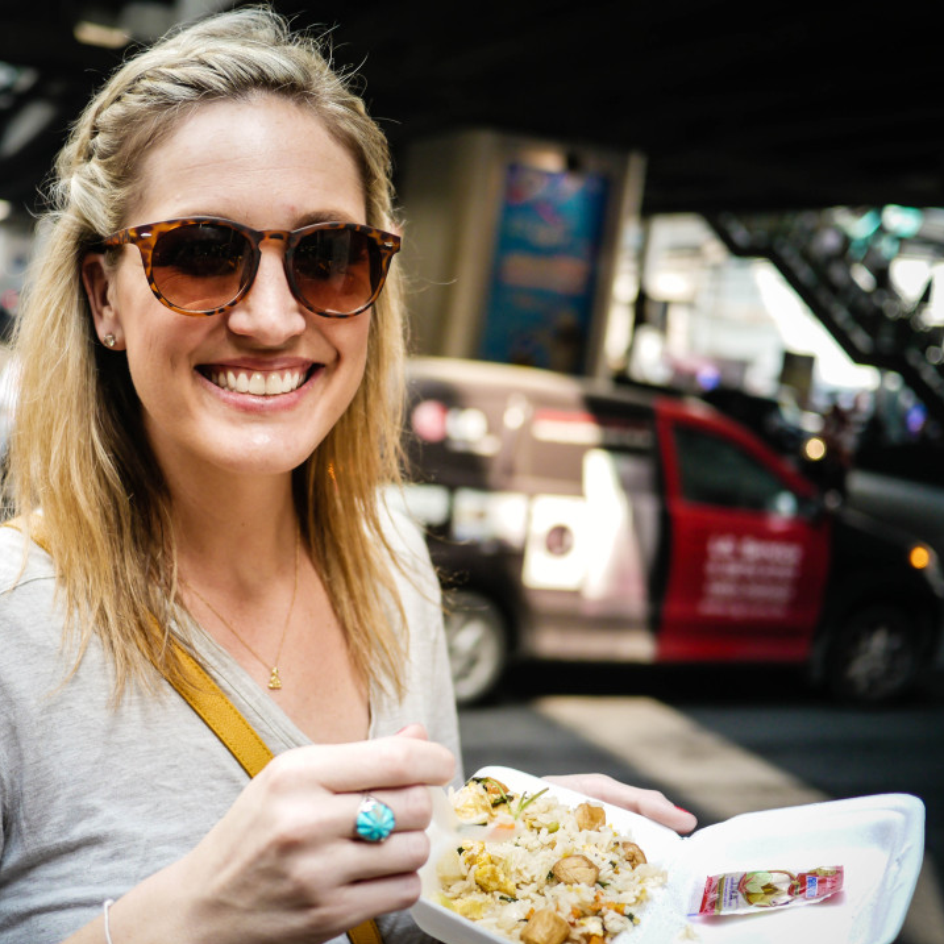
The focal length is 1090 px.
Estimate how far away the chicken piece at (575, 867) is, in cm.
135.9
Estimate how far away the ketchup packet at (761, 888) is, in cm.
128.2
